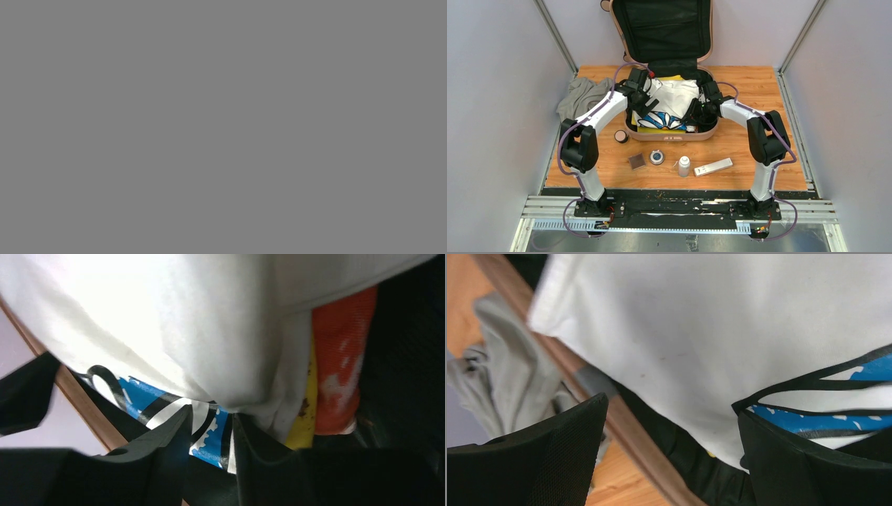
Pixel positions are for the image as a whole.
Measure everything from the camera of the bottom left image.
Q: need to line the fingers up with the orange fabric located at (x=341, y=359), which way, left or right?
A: Right
